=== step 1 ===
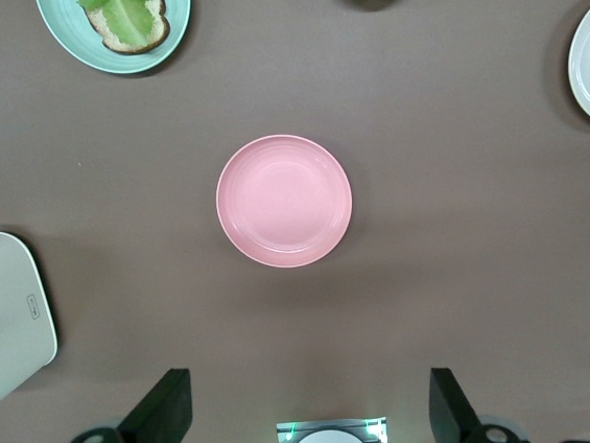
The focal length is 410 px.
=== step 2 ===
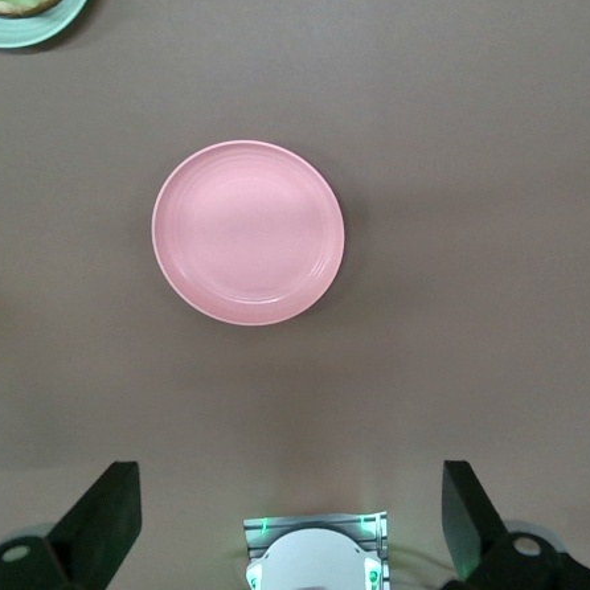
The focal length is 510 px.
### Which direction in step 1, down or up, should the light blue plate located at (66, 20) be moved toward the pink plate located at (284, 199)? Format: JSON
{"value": "down"}

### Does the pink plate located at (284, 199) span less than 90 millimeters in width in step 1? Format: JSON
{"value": false}

